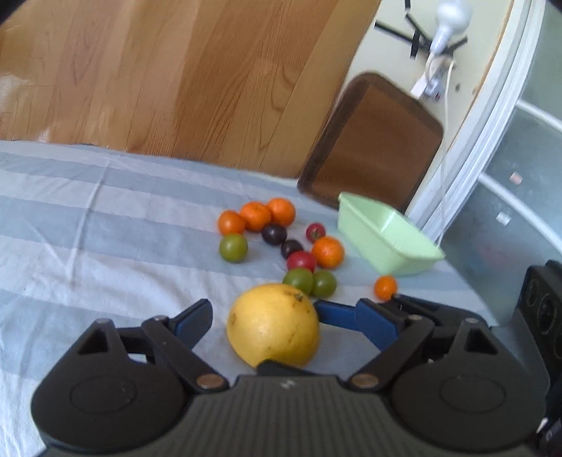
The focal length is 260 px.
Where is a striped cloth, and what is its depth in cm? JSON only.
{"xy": [116, 235], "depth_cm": 20.6}
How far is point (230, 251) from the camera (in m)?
0.24
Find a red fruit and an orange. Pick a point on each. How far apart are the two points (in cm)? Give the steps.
Red fruit: at (301, 259), depth ~ 26.4 cm
Orange: at (328, 252), depth ~ 29.9 cm
Difference across the image ~ 3.4 cm
Depth difference = 29.9 - 26.4 = 3.5 cm
Total distance = sqrt(difference across the image**2 + depth difference**2) = sqrt(3.4**2 + 3.5**2) = 4.9 cm
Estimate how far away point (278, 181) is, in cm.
54.3
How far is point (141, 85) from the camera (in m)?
0.33
